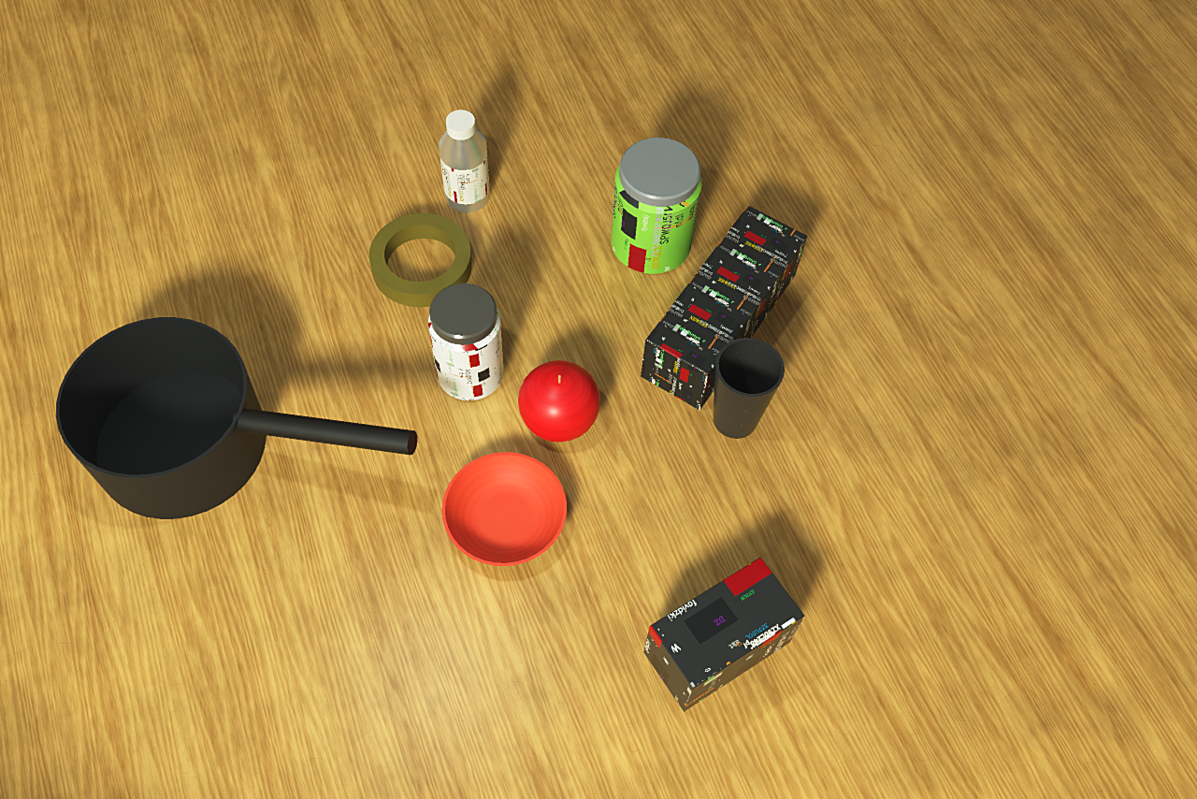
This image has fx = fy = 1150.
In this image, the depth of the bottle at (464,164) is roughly 121.6 cm.
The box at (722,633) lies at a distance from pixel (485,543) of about 24.7 cm.
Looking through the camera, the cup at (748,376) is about 113.7 cm away.
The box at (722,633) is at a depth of 97.5 cm.
